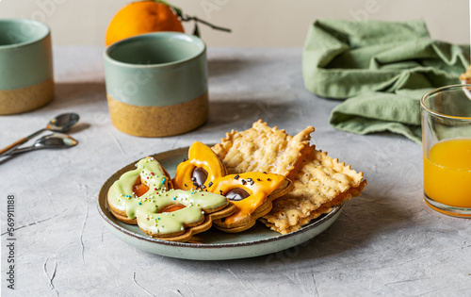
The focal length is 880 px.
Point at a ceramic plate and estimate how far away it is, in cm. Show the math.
Pixel: (213, 236)
Opposite edges: (98, 209), (326, 228)
Size in pixels = √((326 − 98)² + (228 − 209)²) = 229 px
Physical size ≈ 17.4 cm
Depth = focal length × physical size / size in pixels = 880 × 17.4 / 229 = 66.9 cm
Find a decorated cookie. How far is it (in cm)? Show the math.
Pixel: (164, 204)
Opposite edges: (109, 189), (231, 213)
Size in pixels = √((231 − 109)² + (213 − 189)²) = 124 px
Physical size ≈ 9.6 cm
Depth = focal length × physical size / size in pixels = 880 × 9.6 / 124 = 68.1 cm
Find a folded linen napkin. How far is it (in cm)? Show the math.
Pixel: (378, 73)
Opposite edges: (302, 67), (457, 76)
Size in pixels = √((457 − 302)² + (76 − 67)²) = 155 px
Physical size ≈ 16.7 cm
Depth = focal length × physical size / size in pixels = 880 × 16.7 / 155 = 94.8 cm
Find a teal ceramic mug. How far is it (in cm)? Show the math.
Pixel: (157, 84)
Opposite edges: (113, 123), (203, 42)
Size in pixels = √((203 − 113)² + (123 − 42)²) = 121 px
Physical size ≈ 12.0 cm
Depth = focal length × physical size / size in pixels = 880 × 12.0 / 121 = 87.3 cm
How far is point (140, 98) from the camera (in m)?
0.859
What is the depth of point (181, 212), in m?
0.669
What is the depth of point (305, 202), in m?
0.690
